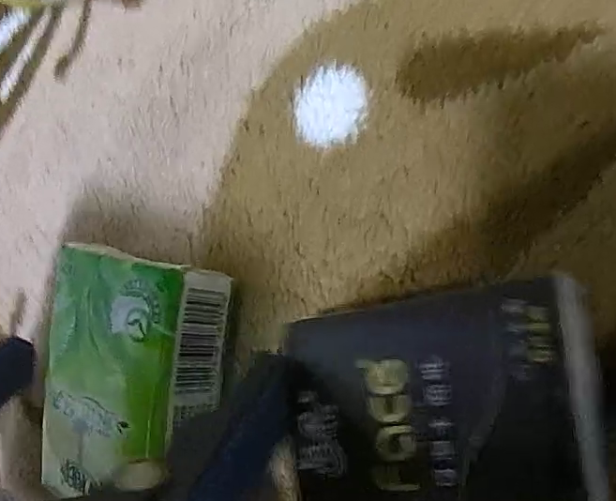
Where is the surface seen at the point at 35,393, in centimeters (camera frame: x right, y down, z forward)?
(-10.3, 5.2, 19.2)

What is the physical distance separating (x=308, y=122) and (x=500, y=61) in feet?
0.172

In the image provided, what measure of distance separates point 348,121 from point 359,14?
32 mm

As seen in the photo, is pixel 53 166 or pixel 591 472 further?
pixel 53 166

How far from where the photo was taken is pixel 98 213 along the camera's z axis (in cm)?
18.9

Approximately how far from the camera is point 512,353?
96 mm

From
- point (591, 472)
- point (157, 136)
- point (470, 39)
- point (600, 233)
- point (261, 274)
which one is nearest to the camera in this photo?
point (591, 472)

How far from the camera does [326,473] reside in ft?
0.377

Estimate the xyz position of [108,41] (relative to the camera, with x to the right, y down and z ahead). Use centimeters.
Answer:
(-8.1, -7.7, 20.6)

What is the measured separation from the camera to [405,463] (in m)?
0.106

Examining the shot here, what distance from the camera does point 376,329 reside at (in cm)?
11.1

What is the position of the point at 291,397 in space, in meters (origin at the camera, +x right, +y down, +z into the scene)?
(-0.004, 0.031, 0.120)

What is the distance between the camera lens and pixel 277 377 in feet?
0.385

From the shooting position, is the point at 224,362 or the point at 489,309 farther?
the point at 224,362

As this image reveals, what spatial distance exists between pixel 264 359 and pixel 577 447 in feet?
0.212

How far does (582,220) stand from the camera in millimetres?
112

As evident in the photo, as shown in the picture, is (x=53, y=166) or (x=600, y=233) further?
(x=53, y=166)

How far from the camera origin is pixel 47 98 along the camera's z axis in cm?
22.1

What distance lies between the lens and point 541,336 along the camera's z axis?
0.094 metres

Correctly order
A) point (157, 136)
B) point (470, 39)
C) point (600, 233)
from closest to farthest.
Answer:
1. point (600, 233)
2. point (470, 39)
3. point (157, 136)

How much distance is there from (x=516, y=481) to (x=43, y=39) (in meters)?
0.253

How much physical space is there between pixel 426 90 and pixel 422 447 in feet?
0.273

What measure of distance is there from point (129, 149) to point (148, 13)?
0.053 meters
